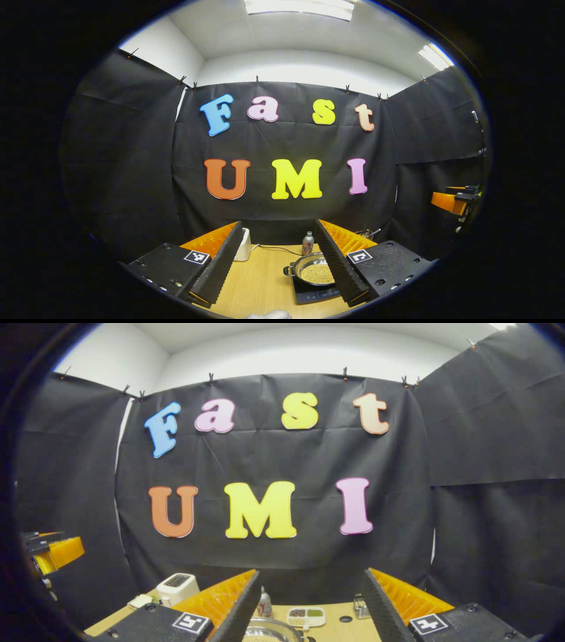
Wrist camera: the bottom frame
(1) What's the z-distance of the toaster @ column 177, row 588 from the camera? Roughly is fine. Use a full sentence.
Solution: Relative to the camera, the toaster @ column 177, row 588 sits at a depth of 0.66 m.
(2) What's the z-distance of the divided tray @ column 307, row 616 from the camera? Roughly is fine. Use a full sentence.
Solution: Relative to the camera, the divided tray @ column 307, row 616 sits at a depth of 0.66 m.
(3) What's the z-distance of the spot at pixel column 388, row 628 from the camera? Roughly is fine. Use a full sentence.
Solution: Relative to the camera, the spot at pixel column 388, row 628 sits at a depth of 0.06 m.
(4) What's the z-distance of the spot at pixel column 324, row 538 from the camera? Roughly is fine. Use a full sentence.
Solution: Relative to the camera, the spot at pixel column 324, row 538 sits at a depth of 0.92 m.
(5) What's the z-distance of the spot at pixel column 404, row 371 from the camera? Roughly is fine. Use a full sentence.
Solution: Relative to the camera, the spot at pixel column 404, row 371 sits at a depth of 1.08 m.
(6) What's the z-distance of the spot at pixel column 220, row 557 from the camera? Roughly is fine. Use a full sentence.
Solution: Relative to the camera, the spot at pixel column 220, row 557 sits at a depth of 0.93 m.
